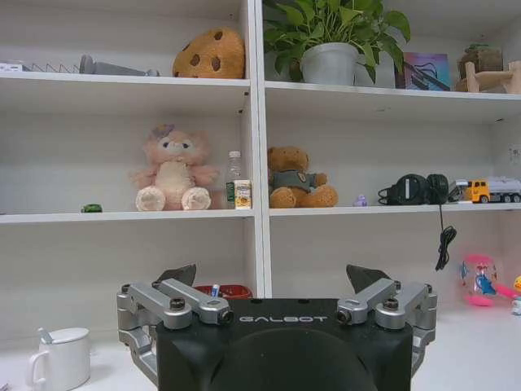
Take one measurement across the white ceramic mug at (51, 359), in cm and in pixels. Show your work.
Real span ≈ 10.4 cm
Opposite edges: (30, 359), (89, 359)
Span in pixels = 89 − 30 = 59 px
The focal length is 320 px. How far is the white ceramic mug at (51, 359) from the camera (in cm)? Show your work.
Depth = focal length × real span ÷ span in pixels = 320 × 10.4 ÷ 59 = 56.4 cm
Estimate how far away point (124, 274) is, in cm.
96.9
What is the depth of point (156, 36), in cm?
106.4
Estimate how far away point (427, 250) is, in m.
1.157
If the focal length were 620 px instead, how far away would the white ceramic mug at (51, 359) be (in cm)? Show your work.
Depth = focal length × real span ÷ span in pixels = 620 × 10.4 ÷ 59 = 109.3 cm
